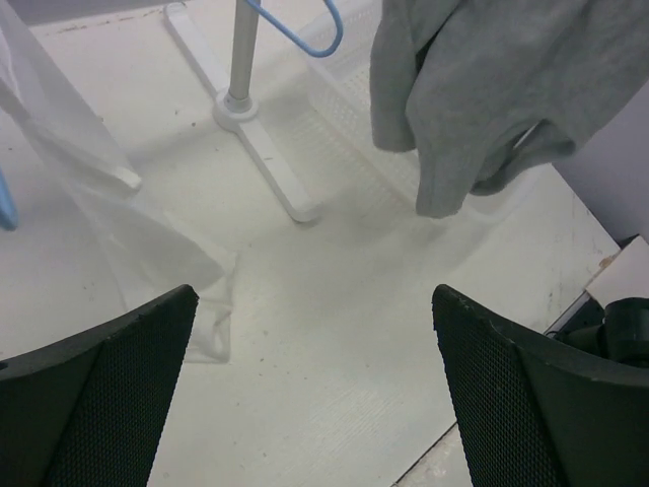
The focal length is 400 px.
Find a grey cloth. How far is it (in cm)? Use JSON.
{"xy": [470, 73], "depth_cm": 27.7}
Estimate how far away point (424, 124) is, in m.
0.316
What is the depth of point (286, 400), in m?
0.422
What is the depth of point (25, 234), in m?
0.406
